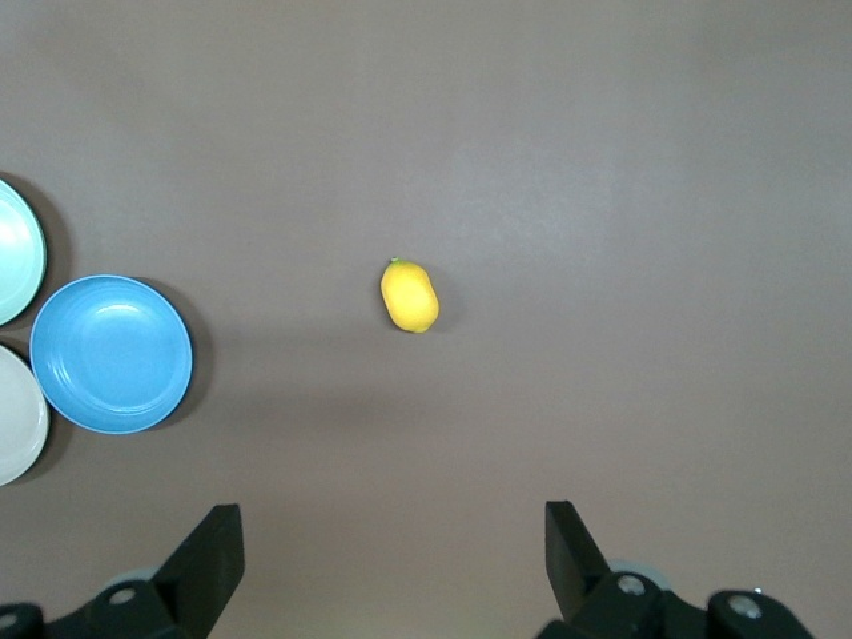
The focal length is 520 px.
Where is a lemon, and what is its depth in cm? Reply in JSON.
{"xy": [409, 296], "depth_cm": 57.8}
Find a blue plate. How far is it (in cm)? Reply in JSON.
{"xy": [111, 349], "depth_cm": 63.1}
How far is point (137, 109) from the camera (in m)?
0.609
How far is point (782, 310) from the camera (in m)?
0.633
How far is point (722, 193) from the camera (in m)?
0.617
